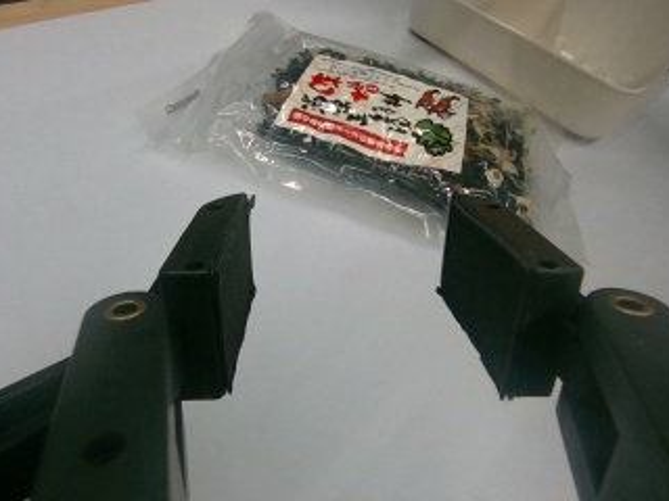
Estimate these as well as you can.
### Give the depth of the point at (613, 451) relative to the camera. Use a full sentence.
The point at (613, 451) lies at roughly 2.4 inches from the camera.

### How much distance separates the camera from the point at (586, 124)? Use a full sentence.
The camera sees the point at (586, 124) at a depth of 14.5 inches.

### what's the real distance the point at (410, 174) to the point at (613, 451)
Use a full sentence.
A string stretched from the point at (410, 174) to the point at (613, 451) would measure 9.0 inches.

